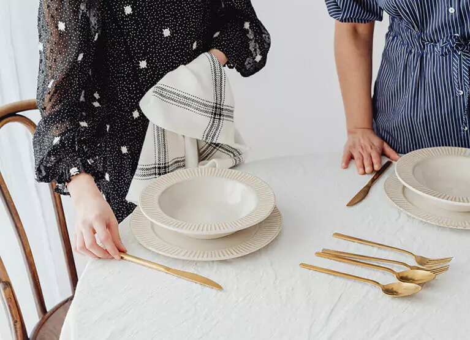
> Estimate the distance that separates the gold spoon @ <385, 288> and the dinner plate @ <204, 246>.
1.0 ft
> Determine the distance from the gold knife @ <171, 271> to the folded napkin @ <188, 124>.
1.3 ft
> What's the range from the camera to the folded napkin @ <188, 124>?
5.2 ft
